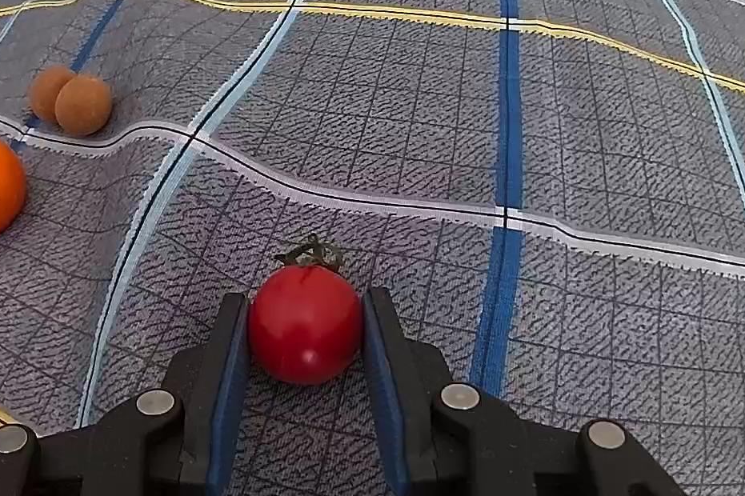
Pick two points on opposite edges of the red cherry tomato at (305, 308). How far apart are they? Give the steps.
Real size ≈ 2.8 cm
Edge pixels: (305, 266), (305, 384)
Size in pixels = 384 - 266 = 118 px
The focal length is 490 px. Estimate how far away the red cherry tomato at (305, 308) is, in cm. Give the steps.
Distance = focal length · real size / size in pixels = 490 · 2.8 / 118 = 11.6 cm
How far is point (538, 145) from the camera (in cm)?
15.6
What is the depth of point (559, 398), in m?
0.104
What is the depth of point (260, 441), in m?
0.107
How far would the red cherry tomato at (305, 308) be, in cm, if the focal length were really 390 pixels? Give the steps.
Distance = focal length · real size / size in pixels = 390 · 2.8 / 118 = 9.3 cm
